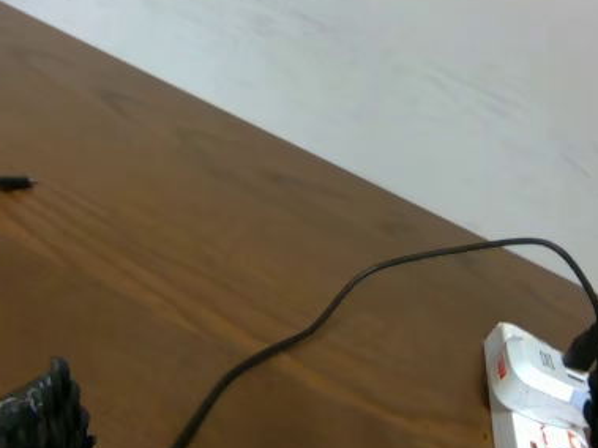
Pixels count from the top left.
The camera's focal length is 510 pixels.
1. What is the distance between the camera and pixel x=207, y=33? Roughly is fine. Tell me briefly.
It's about 60 cm away.
2. Not the pixel distance, the real one: how far is pixel x=44, y=231 from pixel x=168, y=369? Roughly is fine. Tell me briefly.
I'd say 14 cm.
3. How far does pixel x=545, y=234 sit from pixel x=253, y=112? Roughly is fine. Tell me briefly.
Approximately 38 cm.
4. Pixel x=545, y=234 — depth? Roughly is fine. Tell me briefly.
The camera is 60 cm from pixel x=545, y=234.
